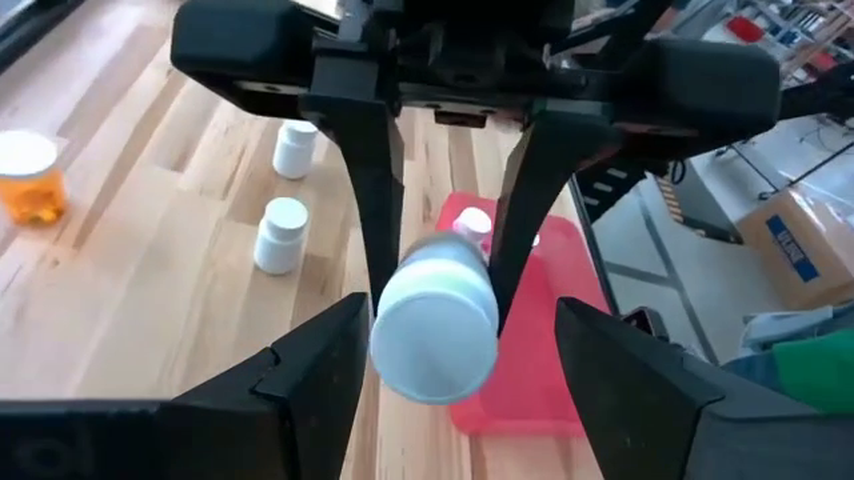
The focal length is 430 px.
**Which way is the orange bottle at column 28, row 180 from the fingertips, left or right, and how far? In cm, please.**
30.5cm left

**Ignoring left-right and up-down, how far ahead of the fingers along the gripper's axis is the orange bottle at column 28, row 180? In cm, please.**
~21.3cm

